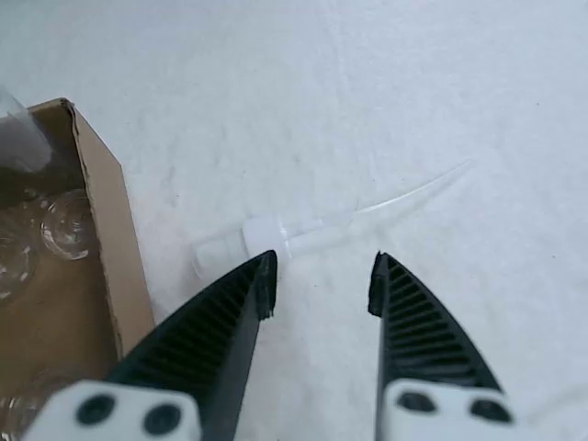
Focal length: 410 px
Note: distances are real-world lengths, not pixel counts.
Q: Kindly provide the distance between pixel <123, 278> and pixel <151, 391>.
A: about 10.1 cm
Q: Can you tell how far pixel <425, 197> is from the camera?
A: about 21.7 cm
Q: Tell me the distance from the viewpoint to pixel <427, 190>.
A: about 21.9 cm
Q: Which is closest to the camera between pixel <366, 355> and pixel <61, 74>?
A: pixel <366, 355>
